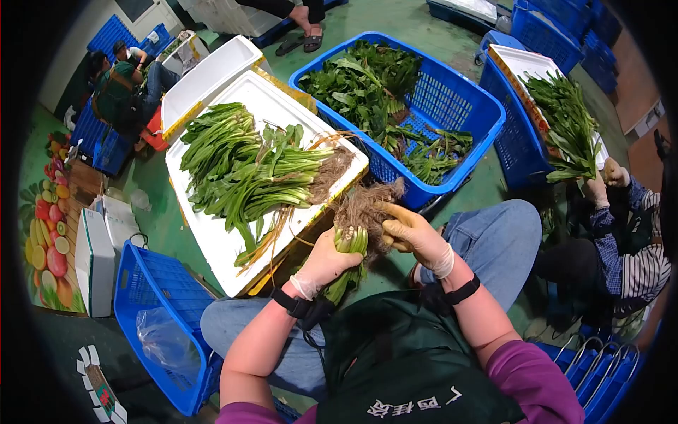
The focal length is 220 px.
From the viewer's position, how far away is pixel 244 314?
36.3cm

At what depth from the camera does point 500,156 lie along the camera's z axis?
0.775 metres

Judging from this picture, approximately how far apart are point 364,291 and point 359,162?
475 millimetres

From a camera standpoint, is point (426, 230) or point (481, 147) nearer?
point (426, 230)

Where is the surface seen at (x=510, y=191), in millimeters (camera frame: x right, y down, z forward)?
(700, -75, 748)

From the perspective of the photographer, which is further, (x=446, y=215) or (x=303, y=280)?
(x=446, y=215)

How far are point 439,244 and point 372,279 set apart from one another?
0.455m

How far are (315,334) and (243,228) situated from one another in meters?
0.287

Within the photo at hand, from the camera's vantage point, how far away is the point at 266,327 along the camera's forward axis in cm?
27.7

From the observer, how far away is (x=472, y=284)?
0.972 ft

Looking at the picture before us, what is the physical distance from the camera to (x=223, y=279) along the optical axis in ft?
1.415

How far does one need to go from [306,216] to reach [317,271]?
0.156 meters

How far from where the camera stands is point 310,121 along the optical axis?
506 mm

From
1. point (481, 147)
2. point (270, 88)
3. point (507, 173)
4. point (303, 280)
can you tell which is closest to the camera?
point (303, 280)

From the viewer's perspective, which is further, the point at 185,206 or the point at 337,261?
the point at 185,206

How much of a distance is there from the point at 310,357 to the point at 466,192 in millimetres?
763

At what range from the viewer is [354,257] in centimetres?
35.0

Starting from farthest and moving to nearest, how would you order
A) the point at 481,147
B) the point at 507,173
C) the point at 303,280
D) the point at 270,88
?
the point at 507,173, the point at 270,88, the point at 481,147, the point at 303,280

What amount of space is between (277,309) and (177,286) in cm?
56.2

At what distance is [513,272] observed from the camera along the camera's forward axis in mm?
311

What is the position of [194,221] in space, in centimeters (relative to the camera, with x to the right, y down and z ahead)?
(-42.4, 3.5, 48.7)

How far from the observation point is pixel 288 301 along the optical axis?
0.308 meters

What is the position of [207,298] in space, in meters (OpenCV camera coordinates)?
(-0.528, 0.337, 0.636)
